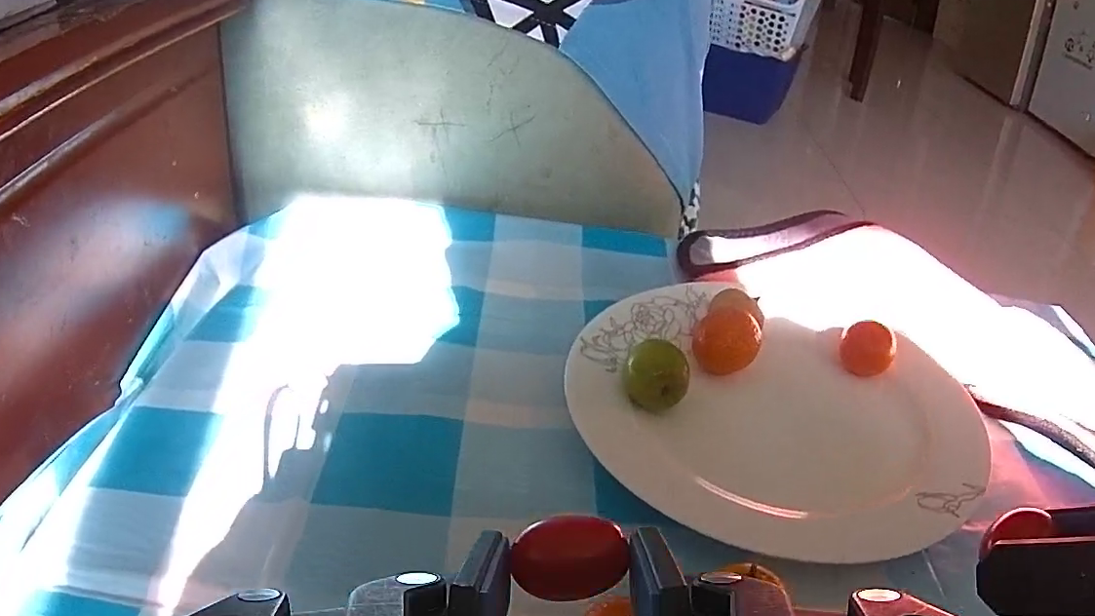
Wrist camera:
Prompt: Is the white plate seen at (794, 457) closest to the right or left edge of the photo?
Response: right

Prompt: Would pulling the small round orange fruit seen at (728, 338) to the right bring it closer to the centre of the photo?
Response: no

